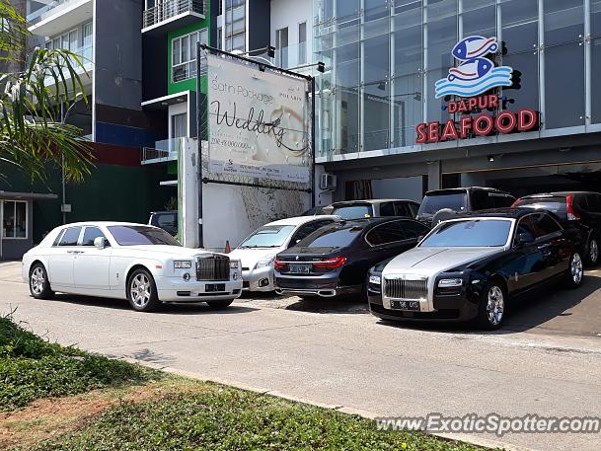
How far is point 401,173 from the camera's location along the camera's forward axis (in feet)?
79.9

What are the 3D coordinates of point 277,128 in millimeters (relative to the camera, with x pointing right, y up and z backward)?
(-767, 3268, -21652)

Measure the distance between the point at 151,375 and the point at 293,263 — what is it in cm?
659

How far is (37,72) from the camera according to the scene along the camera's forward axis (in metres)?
5.48

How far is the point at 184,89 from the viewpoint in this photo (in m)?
35.4

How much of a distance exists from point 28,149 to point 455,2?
18038mm

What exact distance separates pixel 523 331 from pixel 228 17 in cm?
2473

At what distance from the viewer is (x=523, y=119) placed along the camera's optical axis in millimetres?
19224

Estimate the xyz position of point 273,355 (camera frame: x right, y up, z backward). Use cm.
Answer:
(-32, -155, -764)

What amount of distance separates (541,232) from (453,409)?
7213mm

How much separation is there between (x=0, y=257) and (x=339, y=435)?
28.4m

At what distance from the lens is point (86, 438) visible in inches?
168

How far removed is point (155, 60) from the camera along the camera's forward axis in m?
38.0

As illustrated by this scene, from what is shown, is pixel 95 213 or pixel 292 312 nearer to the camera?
pixel 292 312

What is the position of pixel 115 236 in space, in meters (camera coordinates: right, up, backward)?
(-3.58, -0.21, -12.41)

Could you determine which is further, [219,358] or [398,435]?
[219,358]

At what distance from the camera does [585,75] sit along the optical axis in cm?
1834

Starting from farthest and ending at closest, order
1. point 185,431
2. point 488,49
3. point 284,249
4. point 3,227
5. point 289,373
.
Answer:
point 3,227, point 488,49, point 284,249, point 289,373, point 185,431

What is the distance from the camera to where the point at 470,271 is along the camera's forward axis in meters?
9.65

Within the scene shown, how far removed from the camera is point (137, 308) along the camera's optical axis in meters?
11.6

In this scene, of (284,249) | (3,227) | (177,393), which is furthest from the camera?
(3,227)

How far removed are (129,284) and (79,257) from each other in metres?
1.65
